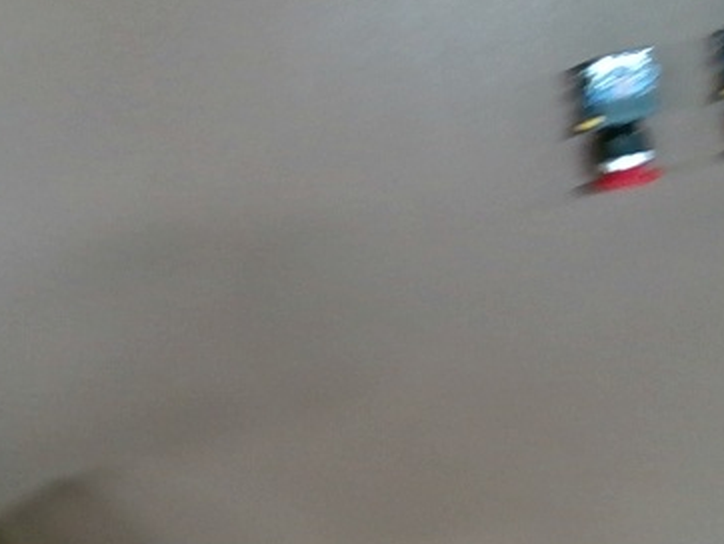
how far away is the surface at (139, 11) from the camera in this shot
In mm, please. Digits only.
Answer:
459
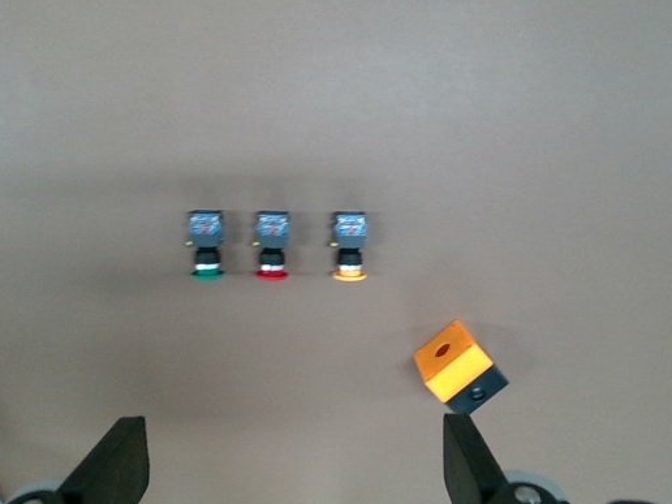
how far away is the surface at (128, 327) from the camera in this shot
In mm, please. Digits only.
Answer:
617
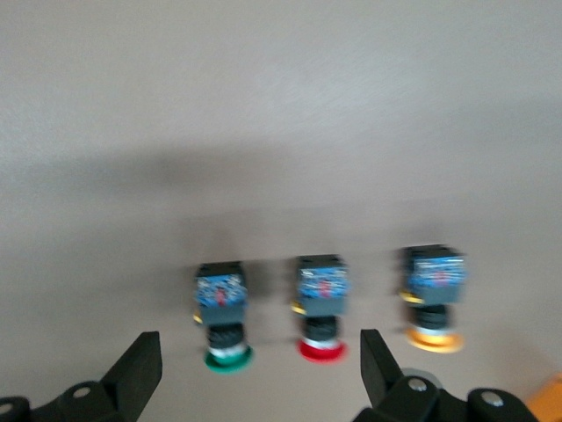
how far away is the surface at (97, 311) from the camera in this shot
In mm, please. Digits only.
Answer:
267
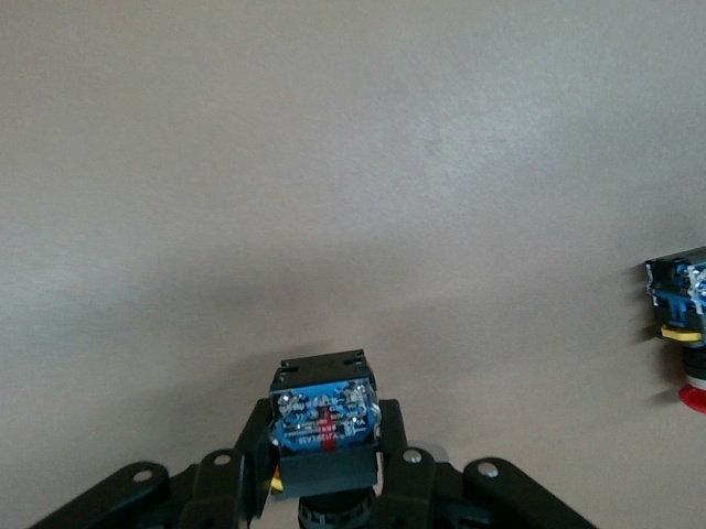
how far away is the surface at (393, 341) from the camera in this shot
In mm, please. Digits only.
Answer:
221
